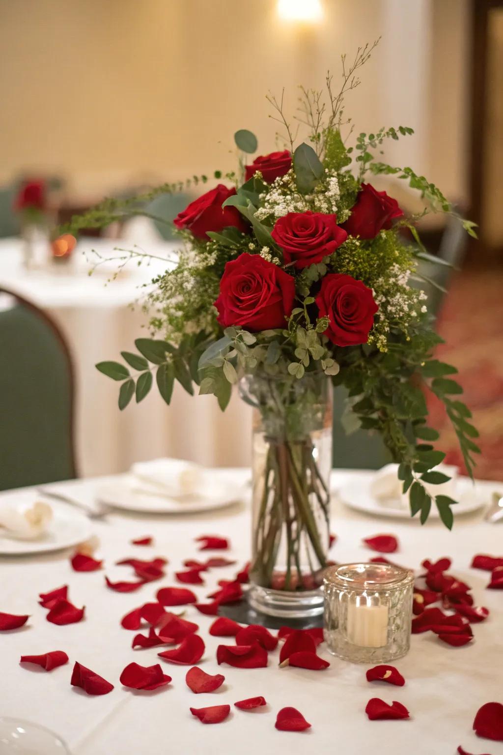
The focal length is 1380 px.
Q1. Is the floral arrangement seen at column 303, row 286 more remote from the camera than the folded white napkin seen at column 170, row 477? Return JSON.
A1. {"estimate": false}

Q2. What's the spatial distance between the folded white napkin seen at column 170, row 477 and the floral arrangement seen at column 303, row 286, in metres? Return JSON.
A2. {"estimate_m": 0.54}

Q3. Estimate the real-world distance between the clear glass cylinder vase seen at column 290, row 491 and the spot at column 443, row 593. Give it in metres. Return JSON.
A3. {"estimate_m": 0.22}

Q4. What's the distance from my viewpoint to the clear glass cylinder vase seen at column 290, row 491, in metres? Return JSON.
A4. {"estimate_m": 1.51}

Q5. Find the distance between the white pillar candle and the camera. Give it in metres. Return JSON.
A5. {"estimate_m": 1.40}

